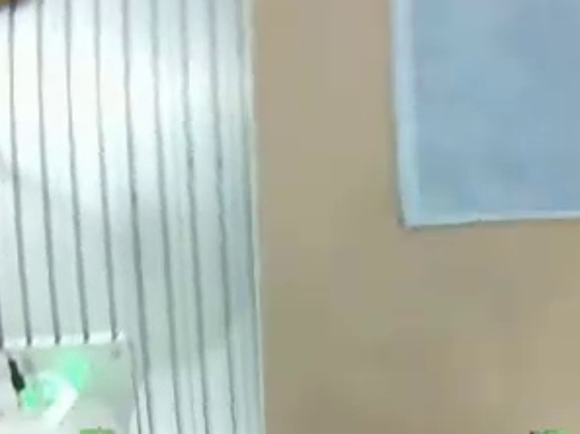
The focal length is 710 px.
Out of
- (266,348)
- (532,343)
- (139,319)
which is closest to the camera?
(266,348)

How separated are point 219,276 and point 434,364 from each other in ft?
0.781

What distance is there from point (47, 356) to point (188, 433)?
17.0 centimetres

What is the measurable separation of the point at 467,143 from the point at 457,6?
129 mm

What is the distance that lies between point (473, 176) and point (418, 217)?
6.6cm

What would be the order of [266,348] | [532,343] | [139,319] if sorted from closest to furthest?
[266,348] → [532,343] → [139,319]

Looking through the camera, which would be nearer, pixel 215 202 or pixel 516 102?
pixel 516 102

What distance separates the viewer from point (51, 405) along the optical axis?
2.102ft

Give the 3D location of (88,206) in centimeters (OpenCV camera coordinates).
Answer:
(-20.4, -1.2, 69.8)

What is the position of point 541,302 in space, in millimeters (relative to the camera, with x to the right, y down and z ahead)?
(245, 81, 654)

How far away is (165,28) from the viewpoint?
27.93 inches

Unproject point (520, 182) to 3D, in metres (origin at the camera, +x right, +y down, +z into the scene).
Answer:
(0.217, -0.034, 0.645)

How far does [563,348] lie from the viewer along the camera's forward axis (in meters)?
0.662

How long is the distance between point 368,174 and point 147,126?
0.786 ft

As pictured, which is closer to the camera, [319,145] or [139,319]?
[319,145]

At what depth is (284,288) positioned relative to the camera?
1.973 feet

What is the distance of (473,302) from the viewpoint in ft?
2.096

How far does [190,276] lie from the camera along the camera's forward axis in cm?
72.1

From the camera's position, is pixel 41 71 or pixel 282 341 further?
pixel 41 71

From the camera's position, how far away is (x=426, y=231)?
0.627 m

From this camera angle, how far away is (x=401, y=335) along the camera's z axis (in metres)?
0.625

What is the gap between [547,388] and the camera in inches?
25.96

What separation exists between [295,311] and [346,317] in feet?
0.151
